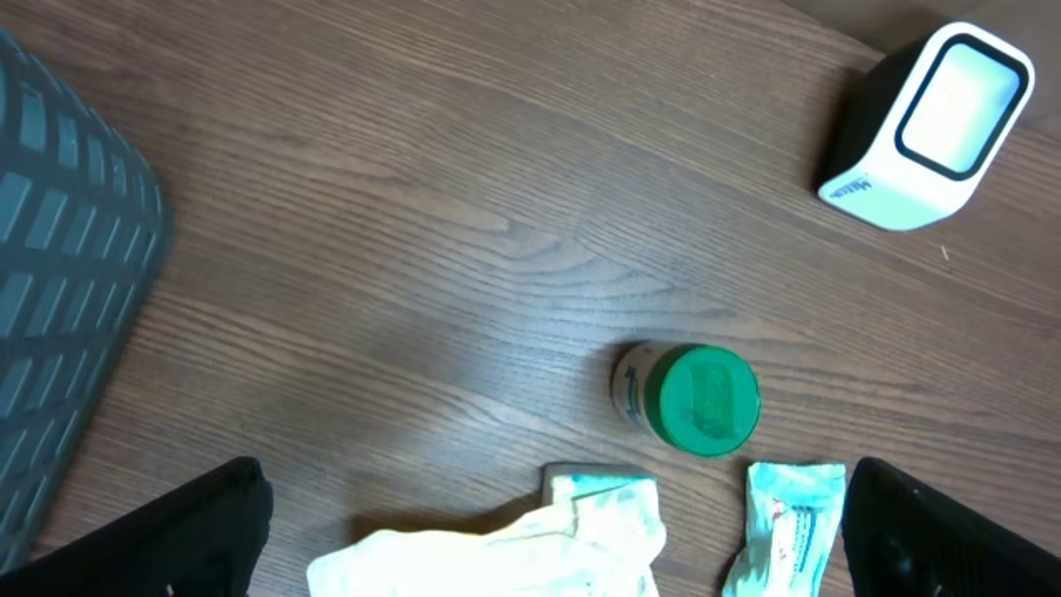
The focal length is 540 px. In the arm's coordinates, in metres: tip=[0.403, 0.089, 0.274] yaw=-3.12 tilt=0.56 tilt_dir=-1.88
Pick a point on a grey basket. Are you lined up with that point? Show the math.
Grey basket: pixel (87, 221)
Where the gripper would land: (447, 377)
Error right in the picture ≈ -0.160 m
Error up in the picture ≈ 0.074 m
Picture right, in the arm's axes = (cos(yaw), sin(yaw)) = (cos(-3.12), sin(-3.12)) = (-1.000, -0.022)
Picture up, in the arm's axes = (-sin(yaw), cos(yaw)) = (0.022, -1.000)
Move = error right * picture right + error up * picture up = -0.160 * (-1.000, -0.022) + 0.074 * (0.022, -1.000) = (0.162, -0.070) m
New position = tip + move = (0.403, 0.089) + (0.162, -0.070) = (0.565, 0.019) m
Distance to move = sqrt(0.162^2 + (-0.070)^2) = 0.176 m
Lined up (within 0.02 m)? 0.176 >= 0.02, so no
